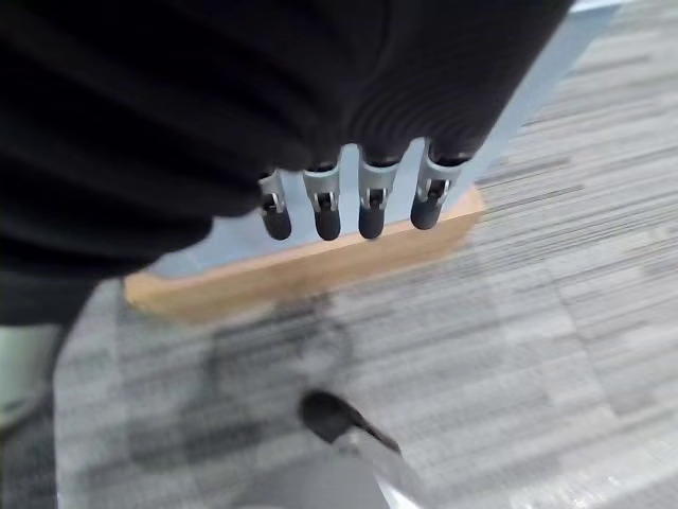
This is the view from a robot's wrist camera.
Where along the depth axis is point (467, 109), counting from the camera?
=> 0.092m.
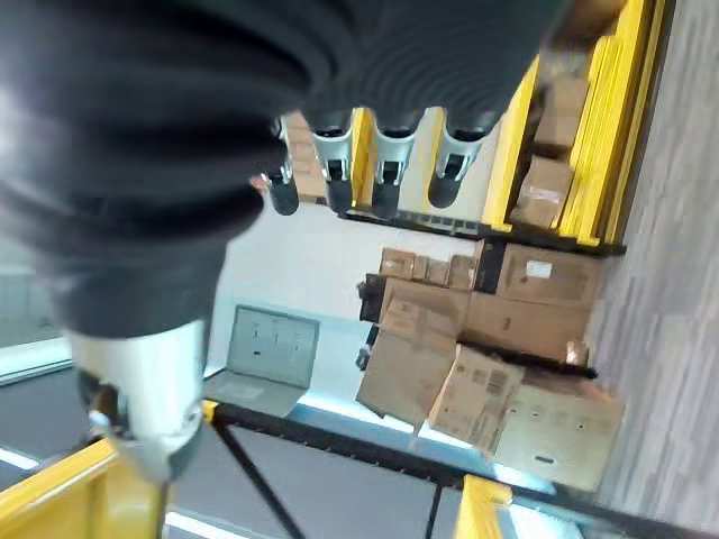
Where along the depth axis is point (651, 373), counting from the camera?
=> 1.257m.
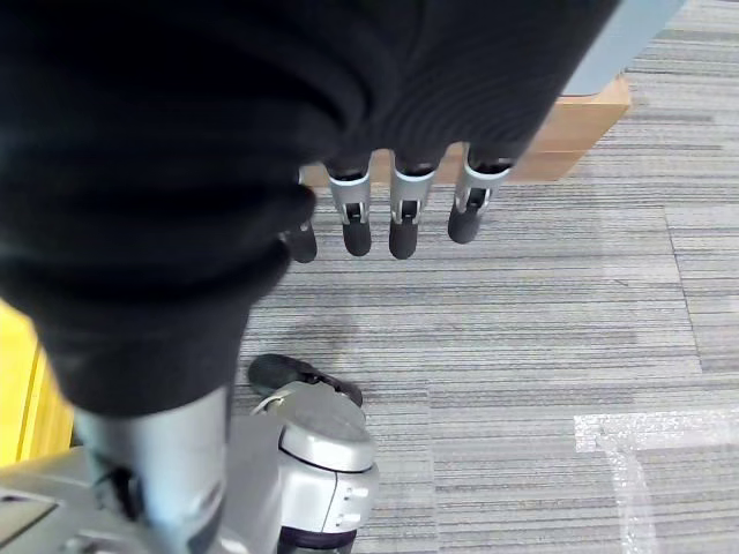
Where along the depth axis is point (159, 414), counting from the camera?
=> 0.068m.
